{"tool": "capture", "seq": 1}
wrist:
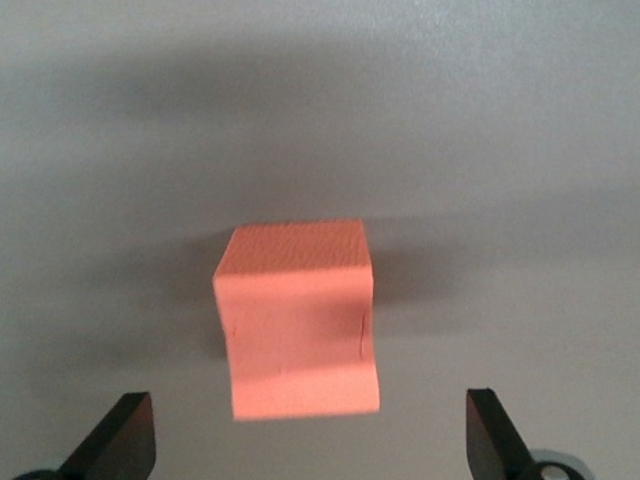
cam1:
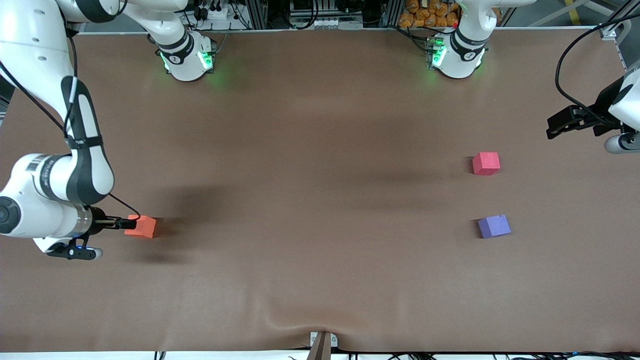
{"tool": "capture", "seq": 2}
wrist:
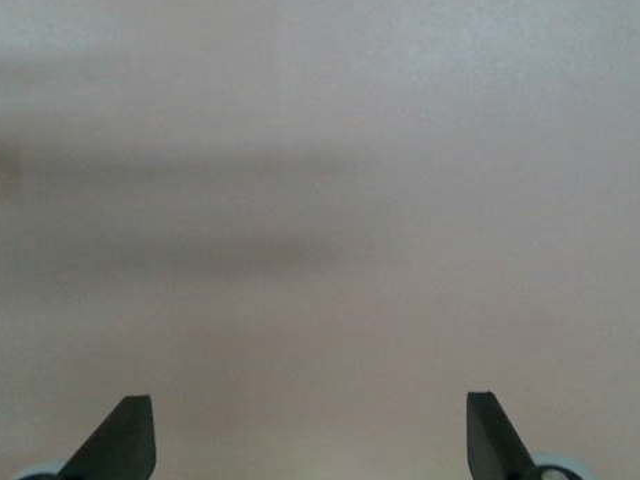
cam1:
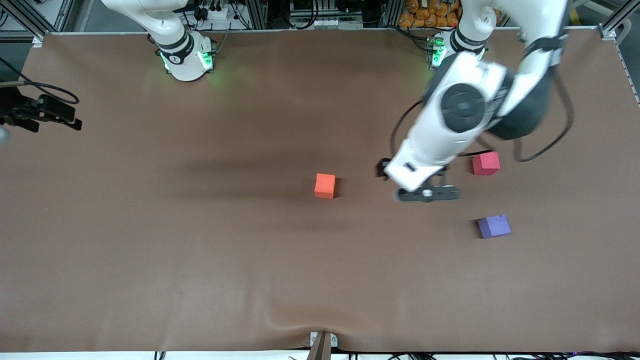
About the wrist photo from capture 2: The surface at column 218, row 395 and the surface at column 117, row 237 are two hundred thirty-four millimetres apart.
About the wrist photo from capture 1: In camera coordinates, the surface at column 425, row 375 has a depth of two hundred eighty millimetres.
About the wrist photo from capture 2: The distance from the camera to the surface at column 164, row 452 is seven hundred twenty-five millimetres.
